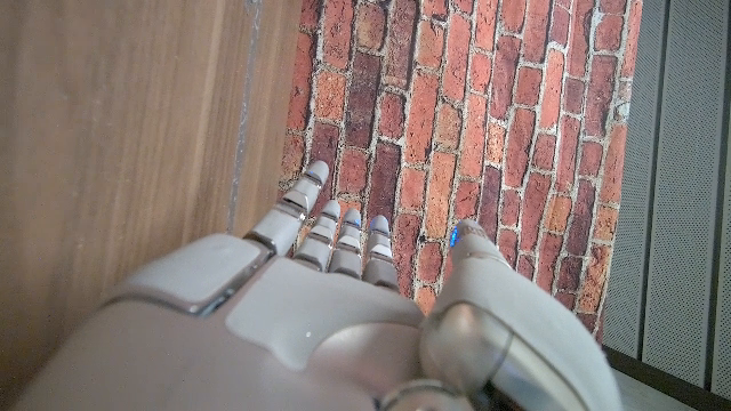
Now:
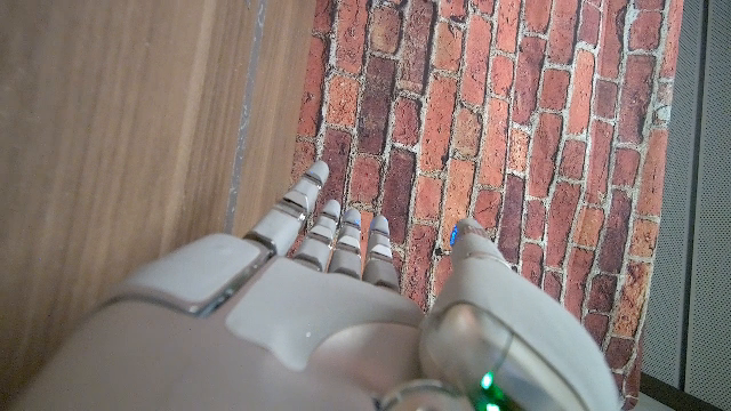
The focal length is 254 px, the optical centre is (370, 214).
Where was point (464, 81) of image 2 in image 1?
[445, 77]
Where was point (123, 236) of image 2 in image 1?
[160, 218]
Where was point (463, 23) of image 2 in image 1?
[444, 21]
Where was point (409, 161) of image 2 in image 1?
[394, 154]
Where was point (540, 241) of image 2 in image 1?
[515, 227]
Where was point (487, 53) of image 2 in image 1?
[466, 50]
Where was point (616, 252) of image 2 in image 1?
[581, 237]
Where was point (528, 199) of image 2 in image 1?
[504, 188]
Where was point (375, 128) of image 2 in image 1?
[361, 122]
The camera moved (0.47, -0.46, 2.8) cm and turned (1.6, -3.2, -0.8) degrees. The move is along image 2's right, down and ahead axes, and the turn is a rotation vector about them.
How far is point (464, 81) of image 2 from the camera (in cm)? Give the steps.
In image 1: (445, 77)
Lens distortion: small, but non-square pixels can throw off triangulation
Estimated depth ≈ 53.8 cm
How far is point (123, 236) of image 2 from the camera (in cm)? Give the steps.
In image 1: (160, 218)
Lens distortion: small
Without the rotation = (160, 218) rotated by (-1.6, 3.2, 0.8) degrees = (183, 222)
Parallax in x = 183 - 123 = 60 px
Pixels from centre = 183 - 370 = -187 px
Depth = (focal length * move right - pixels from centre * move ahead) / parallax = (254 * 0.47 - (-187) * 2.8) / 60 = (119.38 - (-523.6)) / 60 = 642.98 / 60 = 10.7 cm
